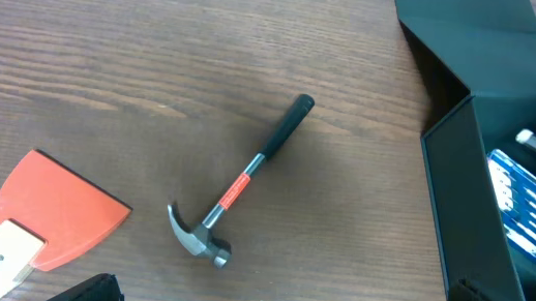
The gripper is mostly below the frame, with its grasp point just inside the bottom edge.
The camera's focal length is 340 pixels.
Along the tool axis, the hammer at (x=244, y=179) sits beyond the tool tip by 7.4 inches.
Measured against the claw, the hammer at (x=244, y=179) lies left.
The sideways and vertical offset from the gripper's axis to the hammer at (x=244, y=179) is 1.4 inches left and 2.3 inches down.
